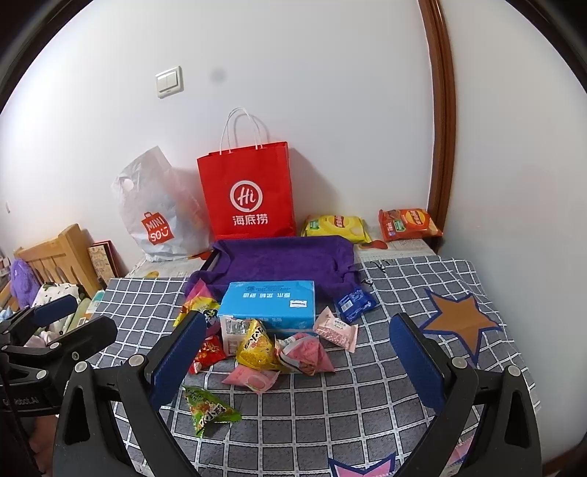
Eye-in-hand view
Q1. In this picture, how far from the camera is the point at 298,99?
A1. 50.8 centimetres.

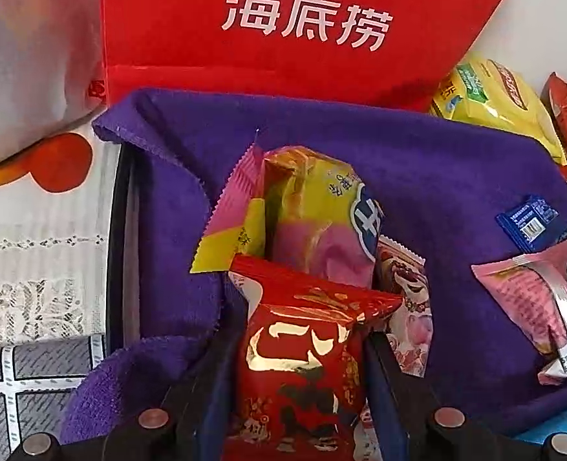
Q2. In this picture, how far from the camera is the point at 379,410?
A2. 8.9 centimetres.

